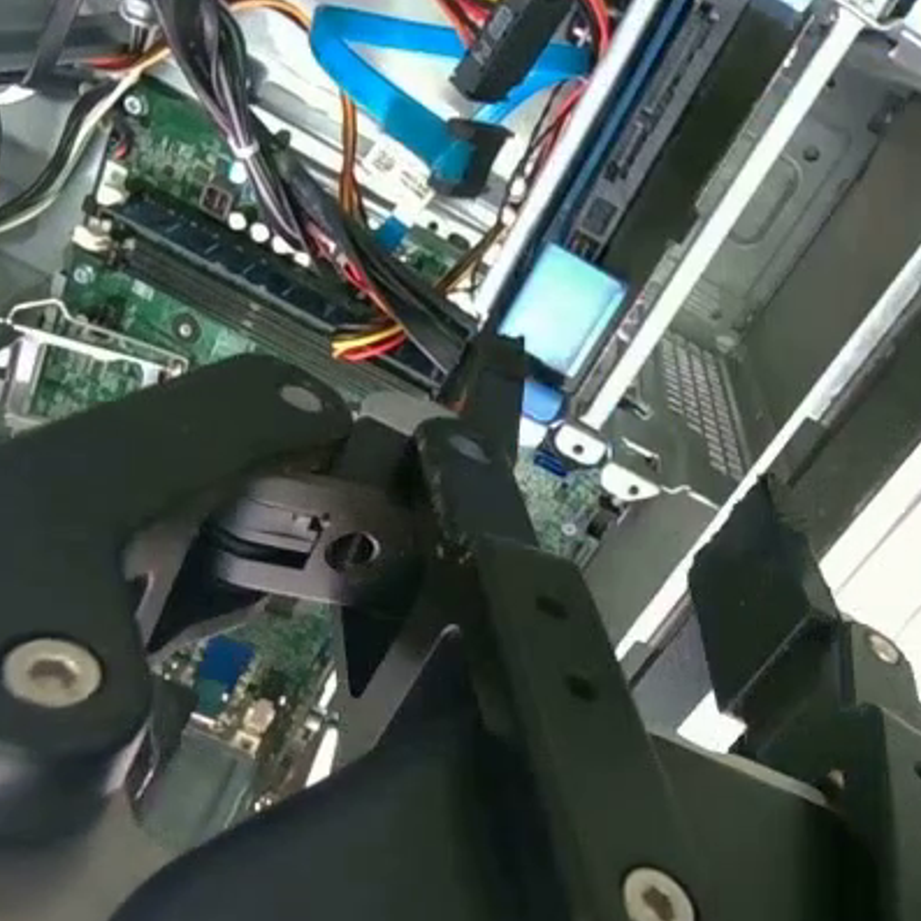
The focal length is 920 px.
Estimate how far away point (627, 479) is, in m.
0.237
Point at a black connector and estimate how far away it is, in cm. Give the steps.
Position in the image: (532, 8)
Opposite edges: (486, 23), (538, 54)
Apparent span = sqrt((538 - 486)^2 + (54 - 23)^2) = 61 px
True span ≈ 1.1 cm
Distance from the camera = focal length * true span / apparent span = 920 * 1.1 / 61 = 16.6 cm
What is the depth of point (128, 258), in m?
0.353
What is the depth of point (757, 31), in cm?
19.2
